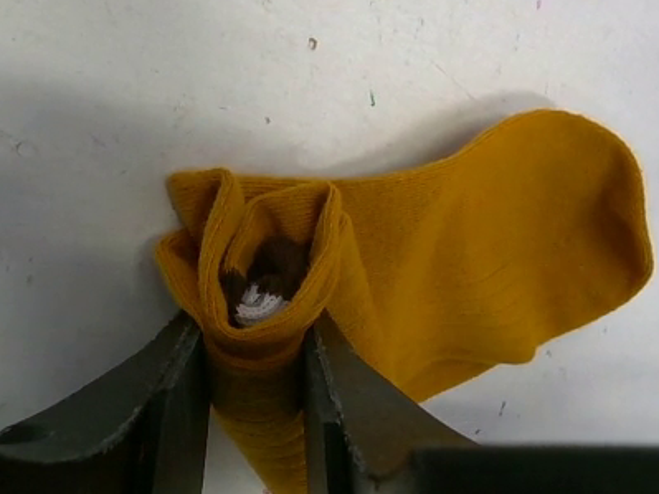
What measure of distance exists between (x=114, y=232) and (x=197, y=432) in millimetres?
49

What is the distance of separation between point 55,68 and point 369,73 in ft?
0.278

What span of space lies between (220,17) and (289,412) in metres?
0.090

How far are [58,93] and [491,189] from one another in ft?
0.416

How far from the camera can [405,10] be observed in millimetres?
180

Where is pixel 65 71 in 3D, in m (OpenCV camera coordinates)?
(-0.052, -0.035, 0.124)

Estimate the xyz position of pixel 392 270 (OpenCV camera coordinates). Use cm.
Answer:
(1.7, 0.6, 17.8)

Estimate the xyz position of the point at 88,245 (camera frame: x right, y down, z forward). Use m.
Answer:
(-0.052, 0.000, 0.136)

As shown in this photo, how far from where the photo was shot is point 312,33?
16.1cm

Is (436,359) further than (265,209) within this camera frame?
Yes

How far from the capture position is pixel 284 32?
6.13 inches

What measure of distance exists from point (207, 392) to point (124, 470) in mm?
66

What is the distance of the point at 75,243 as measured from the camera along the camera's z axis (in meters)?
0.134

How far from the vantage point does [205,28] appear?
14.2 cm

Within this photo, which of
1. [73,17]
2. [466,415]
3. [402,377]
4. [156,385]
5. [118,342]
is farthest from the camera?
[466,415]

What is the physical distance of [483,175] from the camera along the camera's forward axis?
194 mm

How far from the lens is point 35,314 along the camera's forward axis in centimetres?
13.2

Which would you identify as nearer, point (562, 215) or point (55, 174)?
point (55, 174)

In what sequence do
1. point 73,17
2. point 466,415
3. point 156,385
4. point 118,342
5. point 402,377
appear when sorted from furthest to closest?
1. point 466,415
2. point 402,377
3. point 118,342
4. point 73,17
5. point 156,385

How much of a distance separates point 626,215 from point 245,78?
5.51 inches

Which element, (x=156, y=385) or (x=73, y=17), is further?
(x=73, y=17)

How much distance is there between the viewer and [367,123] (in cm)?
18.1

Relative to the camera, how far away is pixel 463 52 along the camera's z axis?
0.655 feet
